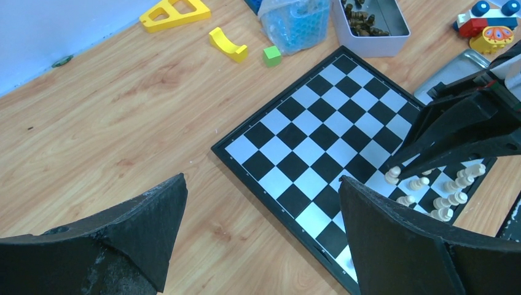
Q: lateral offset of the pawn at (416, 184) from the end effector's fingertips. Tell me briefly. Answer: 219 mm to the right, roughly.
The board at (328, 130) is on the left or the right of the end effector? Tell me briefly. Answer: The board at (328, 130)? right.
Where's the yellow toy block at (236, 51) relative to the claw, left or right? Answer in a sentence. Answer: That's left.
